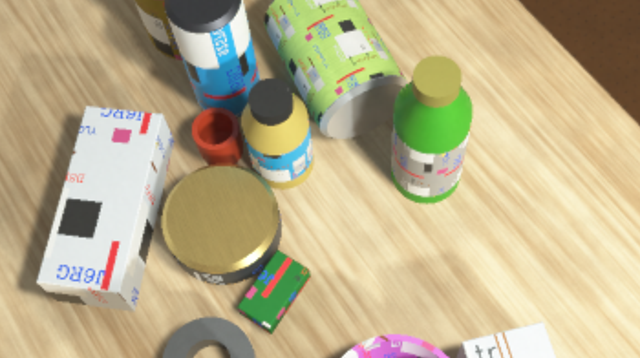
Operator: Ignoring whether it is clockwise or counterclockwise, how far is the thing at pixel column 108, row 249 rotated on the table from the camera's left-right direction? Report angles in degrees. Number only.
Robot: 82
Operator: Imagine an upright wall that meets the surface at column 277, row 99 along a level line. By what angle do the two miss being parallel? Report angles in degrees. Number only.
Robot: 89
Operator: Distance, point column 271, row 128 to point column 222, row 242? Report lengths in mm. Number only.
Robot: 90
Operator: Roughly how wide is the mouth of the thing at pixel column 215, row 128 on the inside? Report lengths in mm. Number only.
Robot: 27
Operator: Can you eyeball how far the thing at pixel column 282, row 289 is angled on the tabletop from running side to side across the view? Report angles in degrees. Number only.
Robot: 57
